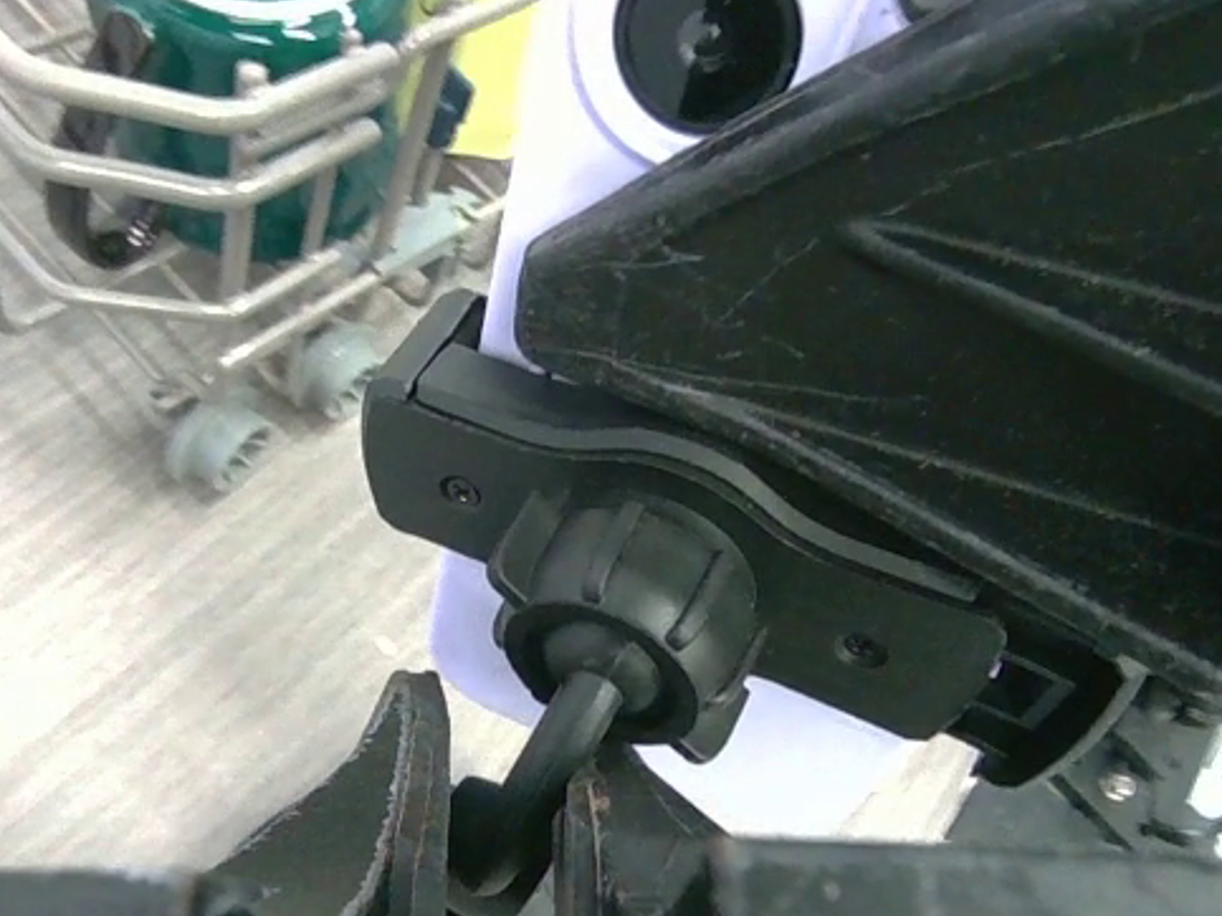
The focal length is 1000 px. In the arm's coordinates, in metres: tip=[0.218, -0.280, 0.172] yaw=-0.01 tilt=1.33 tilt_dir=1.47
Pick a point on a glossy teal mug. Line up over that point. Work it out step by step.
Glossy teal mug: pixel (170, 29)
Spot straight below the gripper: (501, 706)
Gap right in the picture ≈ -0.070 m
Gap up in the picture ≈ 0.168 m
Picture right, in the arm's axes = (cos(yaw), sin(yaw)) = (cos(-0.01), sin(-0.01)) = (1.000, -0.010)
Picture up, in the arm's axes = (-sin(yaw), cos(yaw)) = (0.010, 1.000)
Move = gap right × picture right + gap up × picture up = -0.070 × (1.000, -0.010) + 0.168 × (0.010, 1.000) = (-0.068, 0.169) m
Target = tip + move = (0.218, -0.280) + (-0.068, 0.169) = (0.150, -0.111) m
Length of the move = √((-0.068)² + 0.169²) = 0.182 m
Lined up to begin with (within 0.02 m)? 0.182 ≥ 0.02, so no
